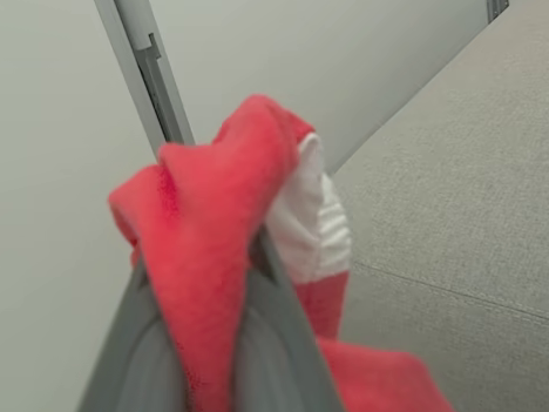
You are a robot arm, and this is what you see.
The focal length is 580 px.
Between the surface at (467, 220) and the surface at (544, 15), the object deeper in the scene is the surface at (544, 15).
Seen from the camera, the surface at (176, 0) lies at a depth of 73.6 cm.
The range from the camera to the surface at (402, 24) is 121.4 cm.
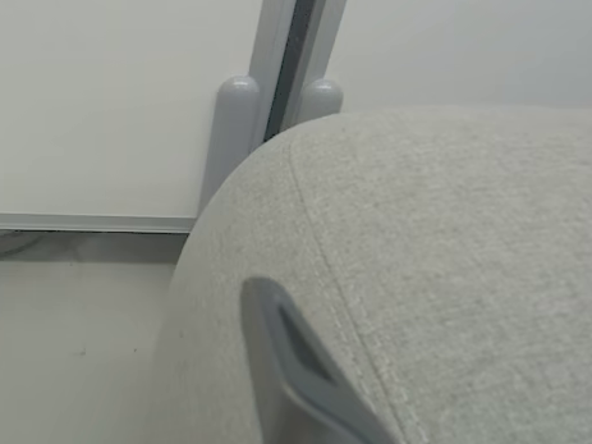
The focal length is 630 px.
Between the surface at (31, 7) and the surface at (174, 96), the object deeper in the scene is the surface at (174, 96).
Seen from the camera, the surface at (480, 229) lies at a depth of 22.9 cm.
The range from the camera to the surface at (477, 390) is 17.4 cm.
